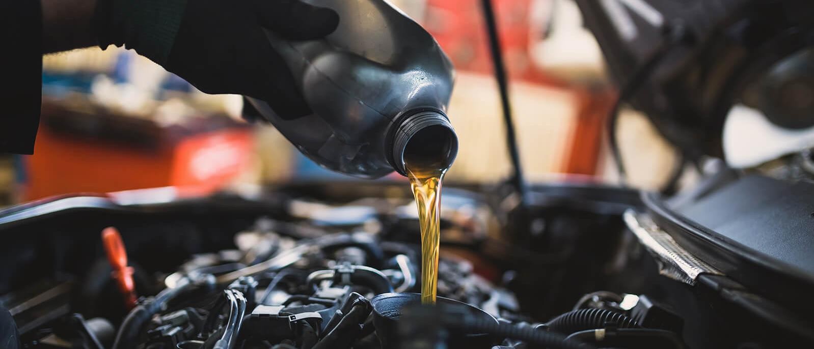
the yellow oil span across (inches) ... 0.6
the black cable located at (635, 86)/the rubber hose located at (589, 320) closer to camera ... rubber hose
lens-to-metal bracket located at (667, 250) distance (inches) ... 22.3
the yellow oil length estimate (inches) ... 4.3
